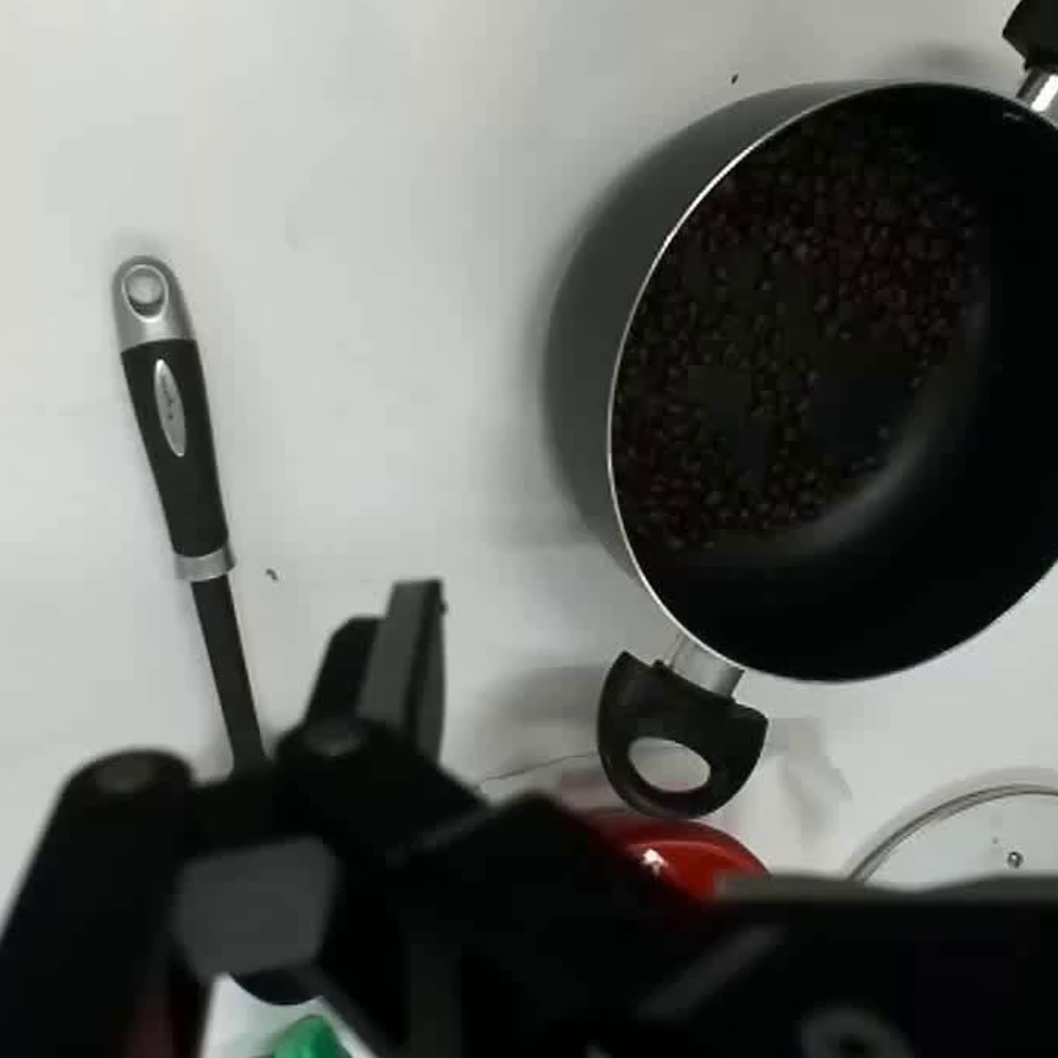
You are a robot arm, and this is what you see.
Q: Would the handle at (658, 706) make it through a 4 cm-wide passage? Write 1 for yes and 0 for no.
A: 0
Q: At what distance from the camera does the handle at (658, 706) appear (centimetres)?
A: 51.5 cm
